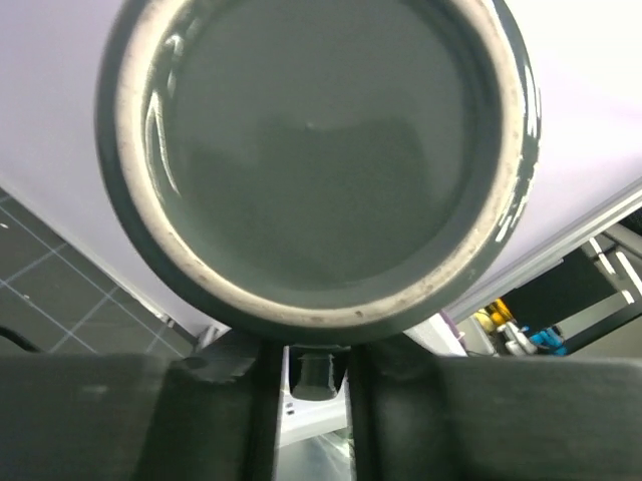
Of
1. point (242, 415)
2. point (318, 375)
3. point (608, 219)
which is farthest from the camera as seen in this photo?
point (608, 219)

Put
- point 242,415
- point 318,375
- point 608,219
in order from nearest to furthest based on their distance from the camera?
point 242,415 → point 318,375 → point 608,219

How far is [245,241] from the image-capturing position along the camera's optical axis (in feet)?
0.269

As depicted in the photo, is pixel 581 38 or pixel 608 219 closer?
pixel 581 38

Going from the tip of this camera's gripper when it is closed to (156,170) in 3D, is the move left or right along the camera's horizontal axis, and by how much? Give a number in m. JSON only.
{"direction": "left", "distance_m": 0.030}

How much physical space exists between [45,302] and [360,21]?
64.6 cm

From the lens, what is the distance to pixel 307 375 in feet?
0.352

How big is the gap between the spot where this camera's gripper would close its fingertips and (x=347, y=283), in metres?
0.067

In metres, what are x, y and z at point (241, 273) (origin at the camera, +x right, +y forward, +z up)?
(-0.016, 0.081, -0.006)

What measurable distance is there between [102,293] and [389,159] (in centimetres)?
69.4

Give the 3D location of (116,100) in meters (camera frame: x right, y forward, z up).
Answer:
(-0.039, 0.074, 0.027)

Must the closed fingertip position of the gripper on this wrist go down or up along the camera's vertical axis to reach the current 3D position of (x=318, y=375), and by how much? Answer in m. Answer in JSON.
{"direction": "down", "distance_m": 0.018}

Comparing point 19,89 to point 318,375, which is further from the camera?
point 19,89

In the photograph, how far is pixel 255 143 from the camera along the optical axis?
0.264ft

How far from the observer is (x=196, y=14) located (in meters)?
0.076

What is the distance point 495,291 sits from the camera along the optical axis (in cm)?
78.0

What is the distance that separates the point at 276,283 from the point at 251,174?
0.90 inches

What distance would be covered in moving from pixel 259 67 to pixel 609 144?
2.579 feet

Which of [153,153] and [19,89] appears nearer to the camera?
[153,153]

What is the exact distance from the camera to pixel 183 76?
79 millimetres

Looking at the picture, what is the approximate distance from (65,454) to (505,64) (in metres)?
0.087

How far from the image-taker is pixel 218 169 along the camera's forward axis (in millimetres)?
81

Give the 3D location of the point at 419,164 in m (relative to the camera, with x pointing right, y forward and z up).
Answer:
(0.020, 0.081, 0.016)

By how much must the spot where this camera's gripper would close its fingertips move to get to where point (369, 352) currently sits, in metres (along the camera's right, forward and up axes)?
(0.014, -0.065, -0.005)

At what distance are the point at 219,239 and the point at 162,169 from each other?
1.8 centimetres

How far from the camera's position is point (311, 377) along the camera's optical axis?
0.351 ft

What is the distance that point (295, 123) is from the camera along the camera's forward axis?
0.080 m
